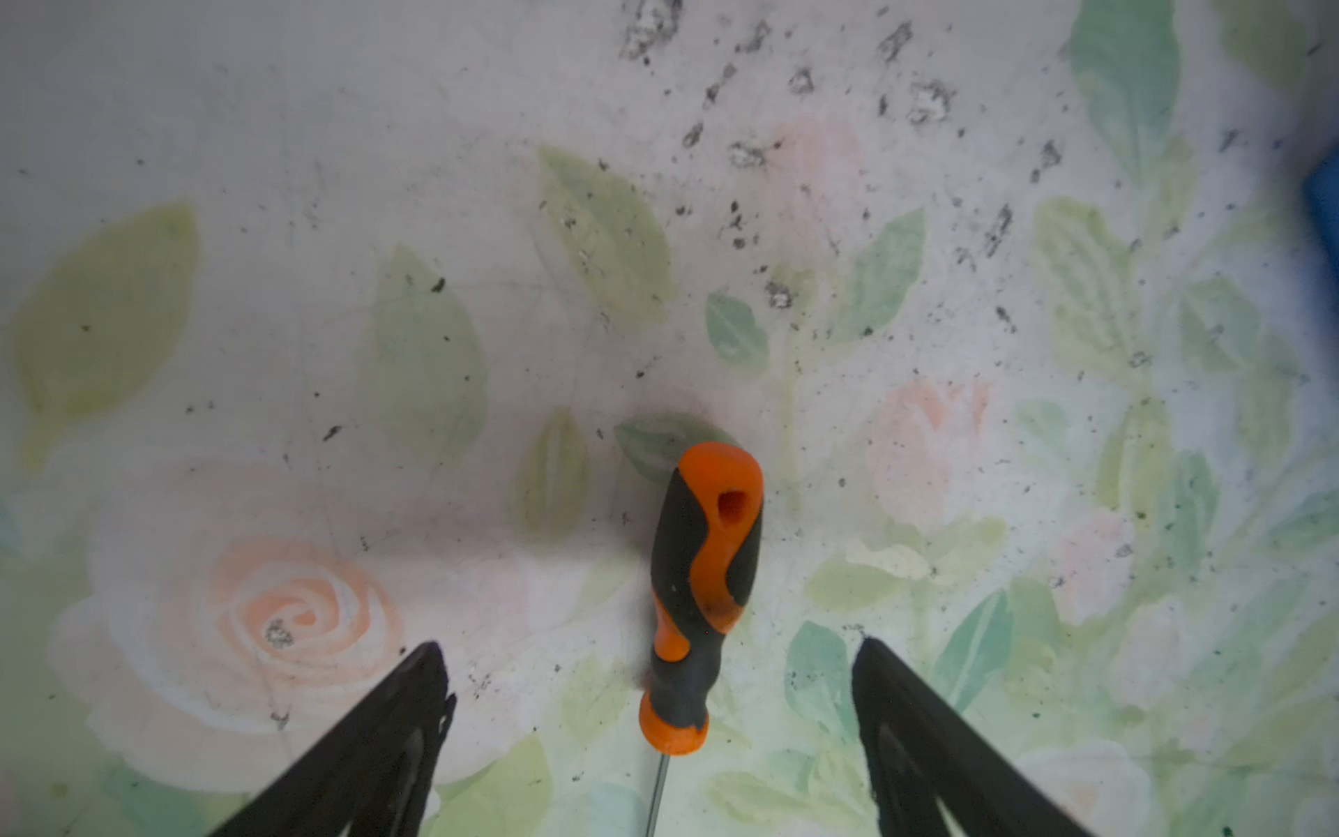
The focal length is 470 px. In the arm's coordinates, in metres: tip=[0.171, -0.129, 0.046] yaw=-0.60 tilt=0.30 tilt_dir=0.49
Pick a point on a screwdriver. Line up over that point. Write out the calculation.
Screwdriver: pixel (707, 573)
Where the gripper would land: (631, 571)
Offset right in the image ≈ 0.015 m
Offset up in the image ≈ 0.012 m
Image right, in the arm's axes = (cos(yaw), sin(yaw)) = (cos(-0.60), sin(-0.60)) = (0.825, -0.565)
Image up, in the arm's axes = (-sin(yaw), cos(yaw)) = (0.565, 0.825)
Move = offset right · image right + offset up · image up = 0.015 · (0.825, -0.565) + 0.012 · (0.565, 0.825) = (0.019, 0.001) m
Goal = tip + move = (0.171, -0.129) + (0.019, 0.001) = (0.190, -0.128) m
Length of the move = √(0.019² + 0.001²) = 0.019 m
Already lined up (within 0.02 m)? 0.019 < 0.02, so yes
